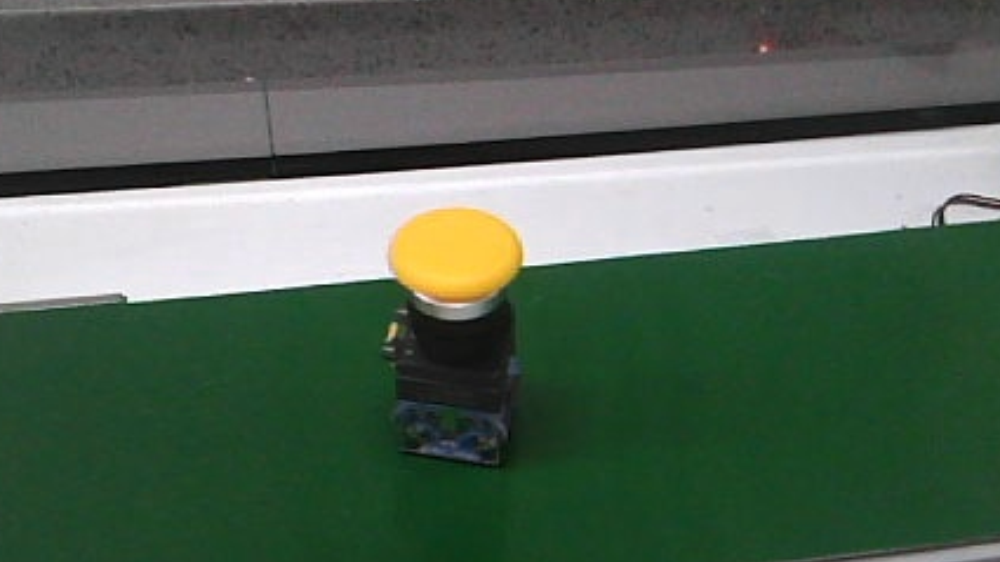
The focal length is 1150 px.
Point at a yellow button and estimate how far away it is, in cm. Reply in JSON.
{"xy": [452, 255], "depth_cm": 31.0}
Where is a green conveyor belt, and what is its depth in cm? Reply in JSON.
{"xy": [111, 478], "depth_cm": 35.5}
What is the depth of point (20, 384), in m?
0.382
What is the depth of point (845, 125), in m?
0.636
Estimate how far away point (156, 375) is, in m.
0.387
